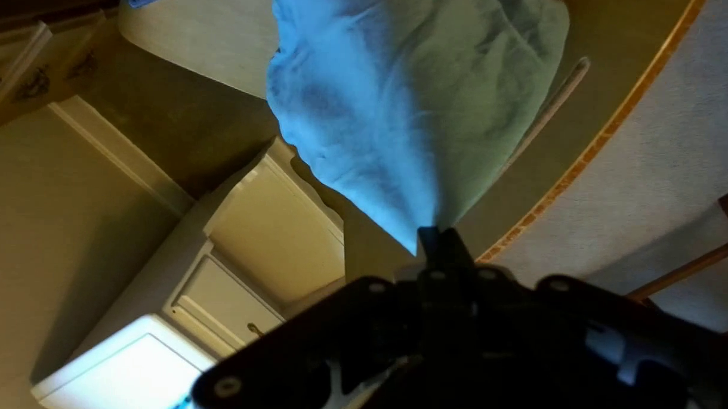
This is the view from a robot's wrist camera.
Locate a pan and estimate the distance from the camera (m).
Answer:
There isn't a pan in this view.
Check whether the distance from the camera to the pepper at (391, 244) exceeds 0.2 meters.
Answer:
The camera can't see the pepper from here.
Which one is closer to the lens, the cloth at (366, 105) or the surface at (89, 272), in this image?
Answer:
the cloth at (366, 105)
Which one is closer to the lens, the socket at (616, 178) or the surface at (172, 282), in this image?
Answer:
I can't see the socket here.
